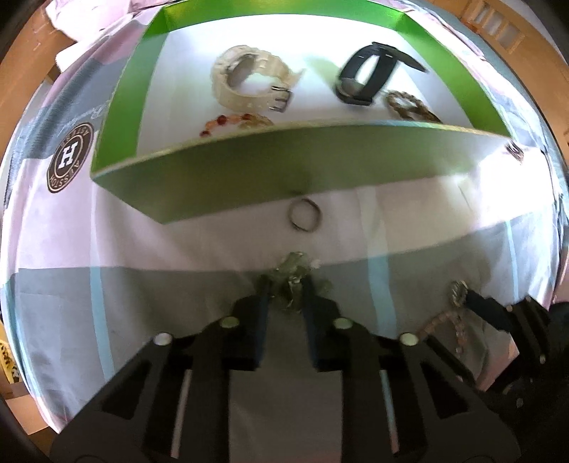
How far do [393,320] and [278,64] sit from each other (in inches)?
8.52

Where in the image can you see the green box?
(248,170)

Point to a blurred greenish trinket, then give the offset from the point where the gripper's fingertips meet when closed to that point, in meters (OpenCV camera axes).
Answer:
[292,265], offset (0.005, -0.013, -0.006)

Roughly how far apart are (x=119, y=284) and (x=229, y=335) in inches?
4.02

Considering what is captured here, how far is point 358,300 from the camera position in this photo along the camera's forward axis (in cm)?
12.8

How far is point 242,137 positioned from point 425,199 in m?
0.151

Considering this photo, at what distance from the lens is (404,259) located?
0.447ft

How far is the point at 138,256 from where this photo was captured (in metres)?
0.122

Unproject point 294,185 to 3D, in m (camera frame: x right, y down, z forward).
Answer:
(0.006, -0.023, 0.119)

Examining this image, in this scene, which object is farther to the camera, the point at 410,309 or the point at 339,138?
the point at 410,309

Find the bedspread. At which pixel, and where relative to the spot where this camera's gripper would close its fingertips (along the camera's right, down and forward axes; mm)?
(106, 249), offset (-128, -18, -11)

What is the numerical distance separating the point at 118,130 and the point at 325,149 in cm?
10.2

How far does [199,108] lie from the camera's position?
0.152m

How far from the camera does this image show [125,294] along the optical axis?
0.115m

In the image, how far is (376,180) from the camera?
0.140m

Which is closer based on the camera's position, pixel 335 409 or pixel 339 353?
pixel 339 353

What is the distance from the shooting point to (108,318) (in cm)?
10.8

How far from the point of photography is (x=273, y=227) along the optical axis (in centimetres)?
13.4

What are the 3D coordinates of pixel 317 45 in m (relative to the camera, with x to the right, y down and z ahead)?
(0.039, -0.209, 0.187)

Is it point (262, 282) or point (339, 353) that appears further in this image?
point (262, 282)
